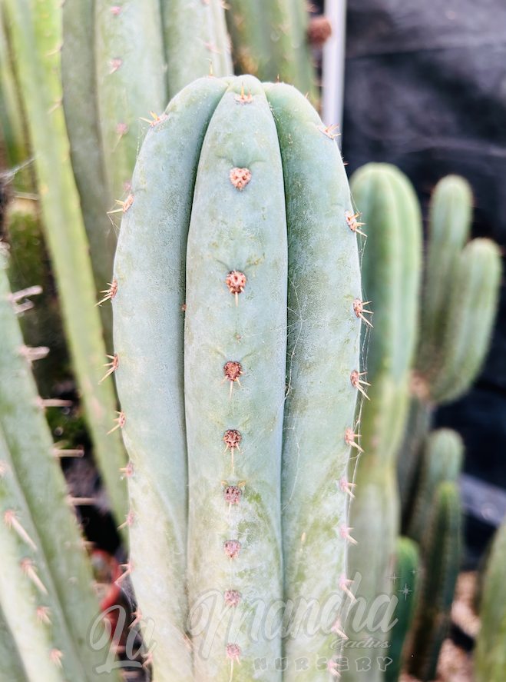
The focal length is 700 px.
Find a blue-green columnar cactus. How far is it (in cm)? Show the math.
Pixel: (237, 380)
Opposite edges: (237, 81), (237, 676)
Size in pixels = 676 − 81 = 595 px
True size ≈ 22.0 cm
Distance from the camera = focal length × true size ÷ size in pixels = 700 × 22.0 ÷ 595 = 25.9 cm
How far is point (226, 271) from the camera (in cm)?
24.1
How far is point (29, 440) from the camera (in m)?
0.32
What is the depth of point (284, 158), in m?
0.25
